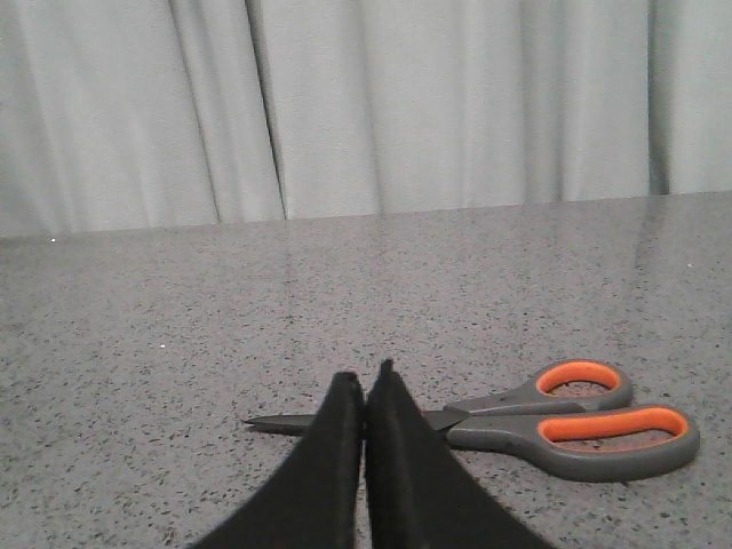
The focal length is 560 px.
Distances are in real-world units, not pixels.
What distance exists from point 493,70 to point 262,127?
0.777 feet

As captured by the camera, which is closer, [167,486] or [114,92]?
[167,486]

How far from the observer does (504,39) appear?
1.776 ft

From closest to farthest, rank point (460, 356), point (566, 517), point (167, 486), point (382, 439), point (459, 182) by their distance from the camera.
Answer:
1. point (382, 439)
2. point (566, 517)
3. point (167, 486)
4. point (460, 356)
5. point (459, 182)

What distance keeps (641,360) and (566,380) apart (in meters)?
0.049

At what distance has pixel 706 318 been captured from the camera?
1.143 feet

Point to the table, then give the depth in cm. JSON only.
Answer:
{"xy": [173, 321], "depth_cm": 39.3}

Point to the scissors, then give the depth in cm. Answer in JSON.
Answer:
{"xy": [538, 418], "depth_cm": 25.4}

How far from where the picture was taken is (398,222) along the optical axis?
57.7 centimetres

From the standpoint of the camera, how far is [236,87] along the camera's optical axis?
559mm

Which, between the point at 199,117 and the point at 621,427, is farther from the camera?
the point at 199,117

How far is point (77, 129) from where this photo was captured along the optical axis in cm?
58.2

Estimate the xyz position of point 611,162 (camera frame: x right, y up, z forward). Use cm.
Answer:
(25.7, 9.3, 59.7)

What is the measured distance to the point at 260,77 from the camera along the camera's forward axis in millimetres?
568

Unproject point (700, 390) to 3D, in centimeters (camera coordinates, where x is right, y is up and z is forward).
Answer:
(16.5, -6.9, 28.2)

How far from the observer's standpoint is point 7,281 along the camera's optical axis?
49.0cm

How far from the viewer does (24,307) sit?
435 millimetres

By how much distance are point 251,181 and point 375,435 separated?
1.734ft

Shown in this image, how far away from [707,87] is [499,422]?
0.490 meters
